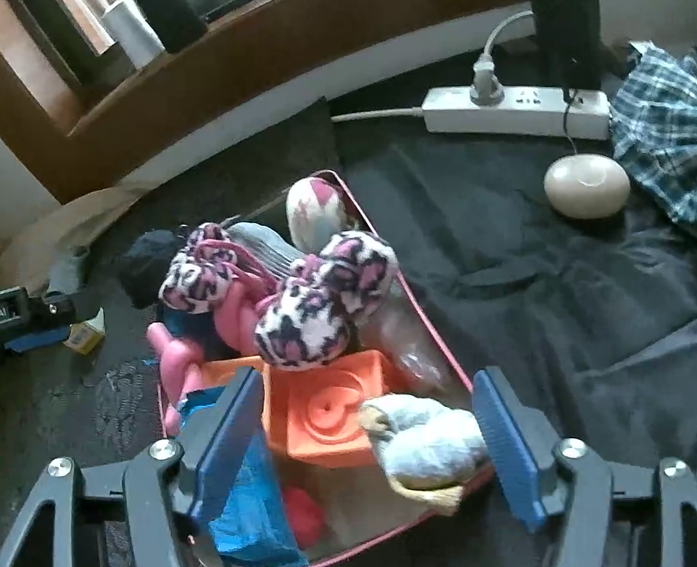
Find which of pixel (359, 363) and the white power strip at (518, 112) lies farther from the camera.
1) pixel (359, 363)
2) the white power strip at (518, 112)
2
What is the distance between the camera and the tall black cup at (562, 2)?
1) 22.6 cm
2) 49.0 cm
1
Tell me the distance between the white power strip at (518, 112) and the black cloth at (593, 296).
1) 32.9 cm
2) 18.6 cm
2
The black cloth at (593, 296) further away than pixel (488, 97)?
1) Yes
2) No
2
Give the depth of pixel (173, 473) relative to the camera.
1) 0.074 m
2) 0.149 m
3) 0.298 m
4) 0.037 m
1
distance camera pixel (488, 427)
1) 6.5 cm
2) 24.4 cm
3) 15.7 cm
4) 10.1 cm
4
